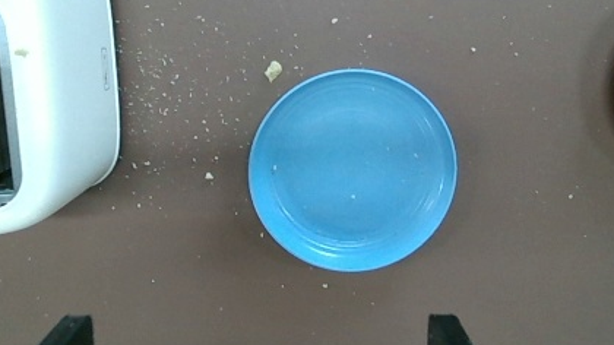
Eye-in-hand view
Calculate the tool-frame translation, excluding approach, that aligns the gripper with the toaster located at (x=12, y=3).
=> left: 18.0 cm, up: 11.6 cm
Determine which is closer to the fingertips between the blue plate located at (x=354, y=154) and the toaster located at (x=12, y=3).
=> the toaster
